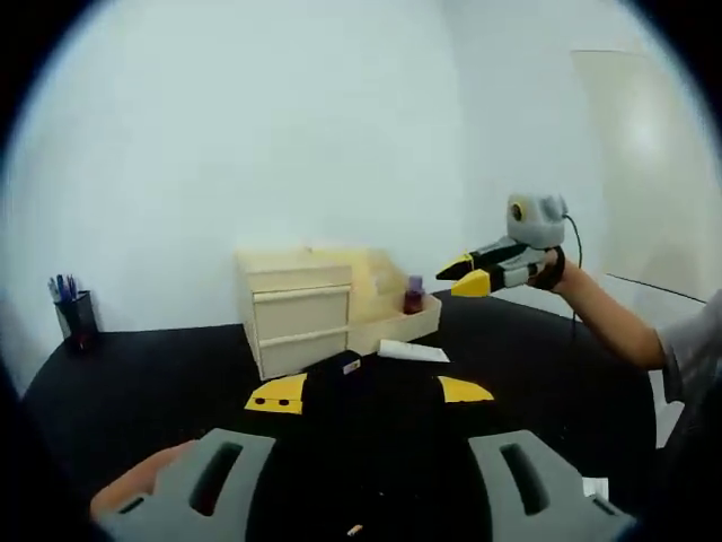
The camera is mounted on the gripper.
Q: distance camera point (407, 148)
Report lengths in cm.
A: approx. 62.2 cm
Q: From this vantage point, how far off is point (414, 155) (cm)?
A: approx. 64.0 cm
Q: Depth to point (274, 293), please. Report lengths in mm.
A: approx. 262 mm
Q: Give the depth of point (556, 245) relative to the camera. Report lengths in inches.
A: approx. 9.3 in
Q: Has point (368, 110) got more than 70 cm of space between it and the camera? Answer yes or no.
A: no
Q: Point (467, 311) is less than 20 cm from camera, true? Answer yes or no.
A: no
